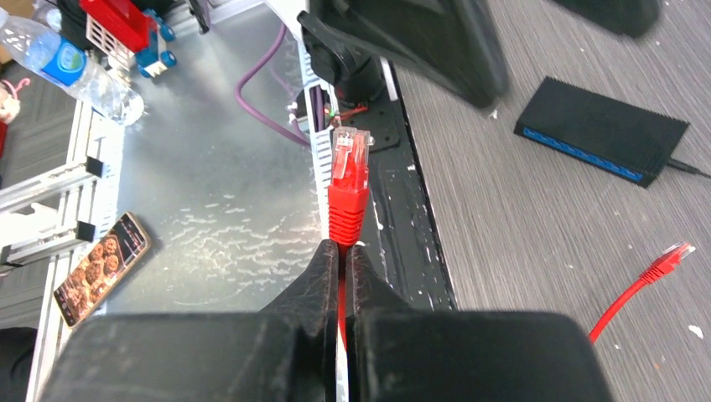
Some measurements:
The surface at (610, 209) appears at a camera distance of 0.36 m.
The estimated depth of the surface at (80, 69) from the camera is 0.52 m.
The distance between the lens and the surface at (408, 167) is 0.44 m.
The surface at (444, 184) and the surface at (330, 280) sit about 0.34 m from each other.
